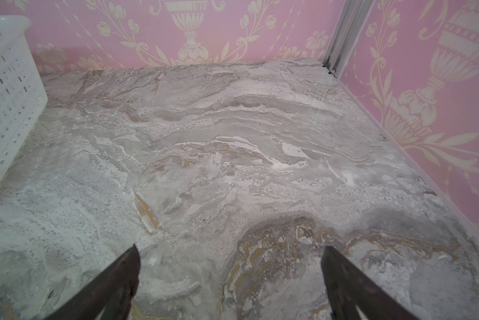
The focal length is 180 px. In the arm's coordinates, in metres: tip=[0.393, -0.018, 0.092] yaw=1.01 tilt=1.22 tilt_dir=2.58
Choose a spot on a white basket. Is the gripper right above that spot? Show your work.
White basket: pixel (15, 87)
Spot straight below the gripper: (228, 288)
Offset right in the image: about -0.264 m
Offset up in the image: about 0.176 m
Image right, in the arm's axes = (cos(yaw), sin(yaw)) = (cos(1.01), sin(1.01)) = (0.532, 0.847)
Image up, in the arm's axes = (-sin(yaw), cos(yaw)) = (-0.847, 0.532)
Move = offset right * image right + offset up * image up = -0.264 * (0.532, 0.847) + 0.176 * (-0.847, 0.532) = (-0.290, -0.130) m
New position = tip + move = (0.393, -0.018) + (-0.290, -0.130) = (0.103, -0.148) m
Distance to move = sqrt((-0.290)^2 + (-0.130)^2) = 0.318 m
Lined up (within 0.02 m)? 0.318 >= 0.02, so no
